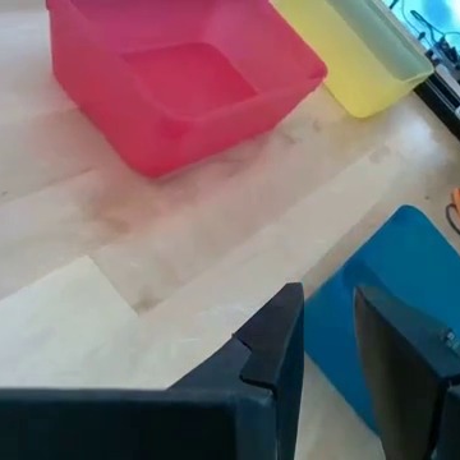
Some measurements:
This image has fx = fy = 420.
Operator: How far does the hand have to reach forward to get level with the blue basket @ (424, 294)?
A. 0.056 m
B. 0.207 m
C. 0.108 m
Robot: B
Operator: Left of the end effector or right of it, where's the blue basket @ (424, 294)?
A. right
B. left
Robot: A
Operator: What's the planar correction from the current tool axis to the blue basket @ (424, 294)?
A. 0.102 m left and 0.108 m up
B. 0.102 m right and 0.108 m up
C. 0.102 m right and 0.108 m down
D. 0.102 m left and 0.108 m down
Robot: C
